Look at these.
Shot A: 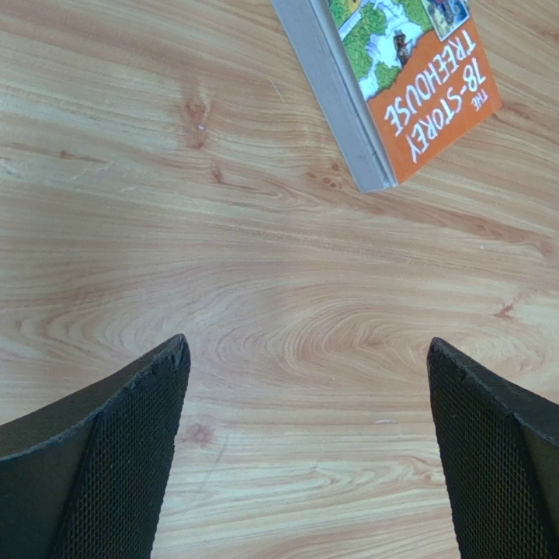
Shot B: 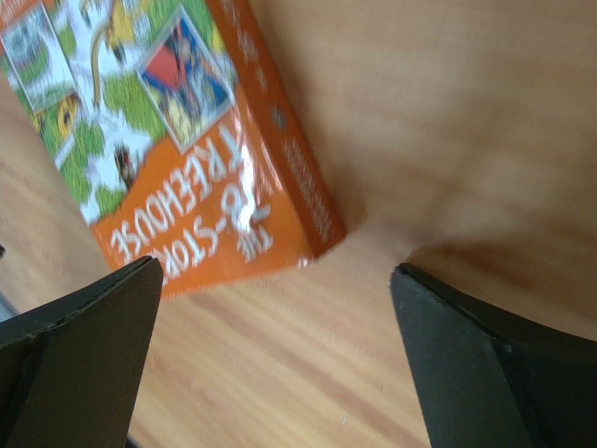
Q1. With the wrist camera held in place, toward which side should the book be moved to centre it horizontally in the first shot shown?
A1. left

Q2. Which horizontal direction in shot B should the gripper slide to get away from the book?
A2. right

